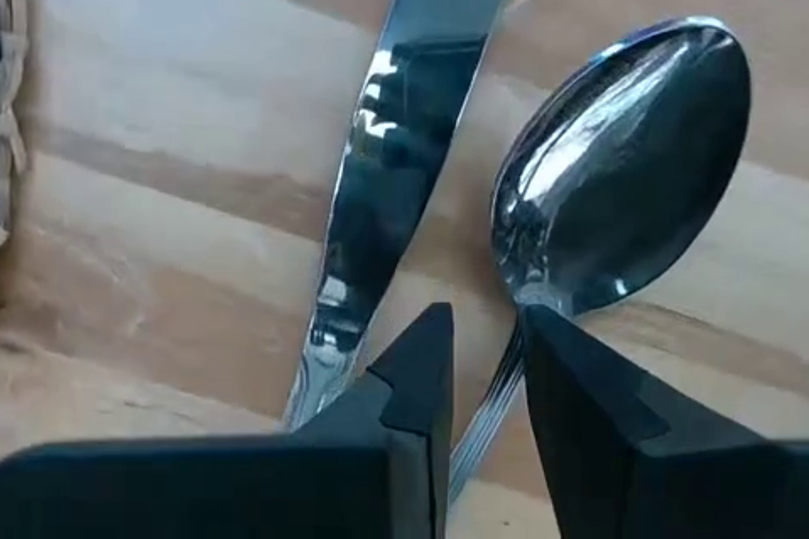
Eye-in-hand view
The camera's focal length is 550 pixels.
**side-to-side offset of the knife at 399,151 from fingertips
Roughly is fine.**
Best guess: 2 cm to the left.

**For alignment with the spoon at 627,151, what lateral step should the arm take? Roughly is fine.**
2 cm to the right.

